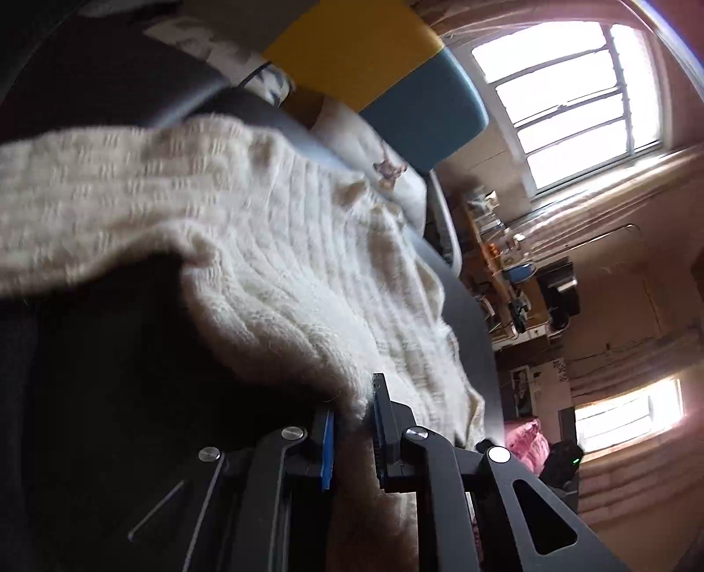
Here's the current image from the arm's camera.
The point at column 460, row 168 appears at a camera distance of 1.193 m.
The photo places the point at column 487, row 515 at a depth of 0.049 m.
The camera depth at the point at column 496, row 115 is 0.915 m.
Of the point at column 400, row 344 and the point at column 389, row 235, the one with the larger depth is the point at column 389, row 235.
